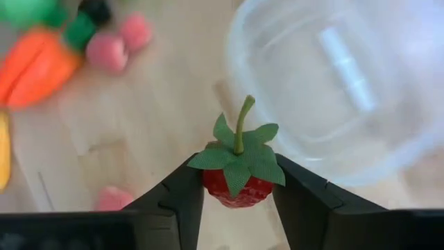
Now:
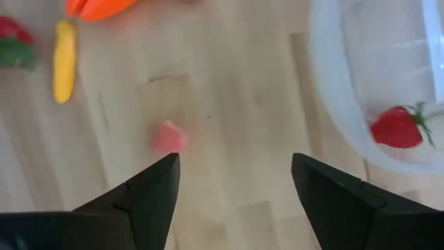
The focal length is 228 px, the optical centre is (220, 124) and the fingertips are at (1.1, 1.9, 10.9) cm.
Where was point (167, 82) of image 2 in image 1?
[106, 150]
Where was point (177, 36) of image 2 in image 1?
[111, 105]
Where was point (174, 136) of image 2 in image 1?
[118, 199]
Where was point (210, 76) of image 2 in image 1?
[146, 136]
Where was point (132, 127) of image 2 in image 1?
[76, 199]
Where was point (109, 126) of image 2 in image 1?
[53, 202]
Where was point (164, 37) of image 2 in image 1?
[99, 107]
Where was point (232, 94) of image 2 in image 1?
[169, 149]
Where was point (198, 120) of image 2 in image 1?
[141, 179]
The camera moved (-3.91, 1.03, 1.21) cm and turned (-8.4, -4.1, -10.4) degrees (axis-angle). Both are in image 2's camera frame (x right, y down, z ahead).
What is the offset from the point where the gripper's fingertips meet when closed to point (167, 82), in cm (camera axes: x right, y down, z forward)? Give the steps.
In image 1: (106, 150)
Lens distortion: small
Without the rotation = (106, 150) rotated by (8.4, 4.1, 10.4) degrees = (126, 97)
Parallax in x = 126 - 167 = -41 px
Pixels from centre = 126 - 220 = -94 px
Depth = (focal length × move right - pixels from centre × move ahead) / parallax = (228 × (-3.91) - (-94) × 1.21) / (-41) = (-891.48 - (-113.74)) / (-41) = -777.74 / (-41) = 19.0 cm
Right of the camera = (x - centre x) × depth / focal length = (167 - 220) × 19.0 / 228 = -4.4 cm
Down from the camera = (y - centre y) × depth / focal length = (82 - 124) × 19.0 / 228 = -3.5 cm
Offset = (right, down, depth) - fingertips = (-4.4, -3.5, 19.0) - (1.1, 1.9, 10.9) = (-5.5, -5.4, 8.1) cm
If I closed now, would that point be between the fingertips? no
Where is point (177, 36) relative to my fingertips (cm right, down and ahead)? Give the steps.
In image 1: (111, 105)
Lens distortion: small
Without the rotation = (111, 105) rotated by (8.4, 4.1, 10.4) degrees = (136, 54)
Parallax in x = 136 - 177 = -41 px
Pixels from centre = 136 - 220 = -84 px
Depth = (focal length × move right - pixels from centre × move ahead) / parallax = (228 × (-3.91) - (-84) × 1.21) / (-41) = (-891.48 - (-101.64)) / (-41) = -789.84 / (-41) = 19.3 cm
Right of the camera = (x - centre x) × depth / focal length = (177 - 220) × 19.3 / 228 = -3.6 cm
Down from the camera = (y - centre y) × depth / focal length = (36 - 124) × 19.3 / 228 = -7.4 cm
Offset = (right, down, depth) - fingertips = (-3.6, -7.4, 19.3) - (1.1, 1.9, 10.9) = (-4.7, -9.3, 8.4) cm
If I closed now, would that point be between the fingertips? no
